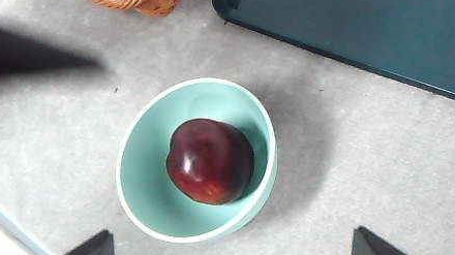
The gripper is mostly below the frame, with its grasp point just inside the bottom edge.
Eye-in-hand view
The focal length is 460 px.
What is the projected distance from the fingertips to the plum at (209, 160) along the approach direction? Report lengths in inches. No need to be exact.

7

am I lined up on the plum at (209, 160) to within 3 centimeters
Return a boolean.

False

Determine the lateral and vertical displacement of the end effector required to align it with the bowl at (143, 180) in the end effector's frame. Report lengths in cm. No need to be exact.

7 to the left; 9 down

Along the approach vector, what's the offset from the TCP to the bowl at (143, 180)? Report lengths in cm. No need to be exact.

21

